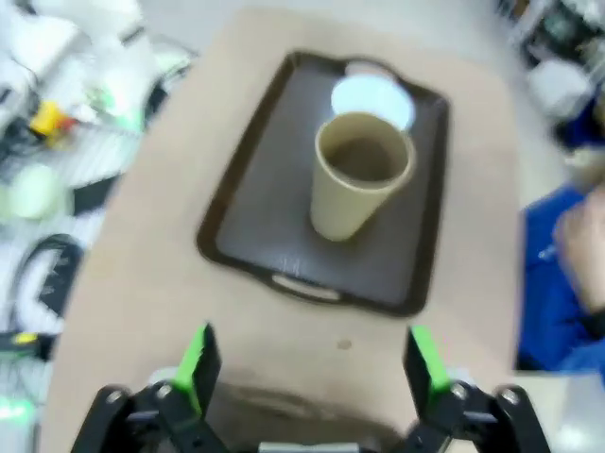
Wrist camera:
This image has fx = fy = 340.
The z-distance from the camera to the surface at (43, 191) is 52.3 cm.
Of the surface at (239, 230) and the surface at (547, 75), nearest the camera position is the surface at (239, 230).
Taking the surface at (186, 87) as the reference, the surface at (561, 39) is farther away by 115.3 cm.
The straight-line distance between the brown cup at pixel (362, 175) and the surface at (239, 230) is 16.6 cm.
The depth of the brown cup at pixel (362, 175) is 38.8 cm.
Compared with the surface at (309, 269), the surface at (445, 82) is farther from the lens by 15.4 cm.
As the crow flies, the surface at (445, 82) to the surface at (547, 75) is 182.6 cm.
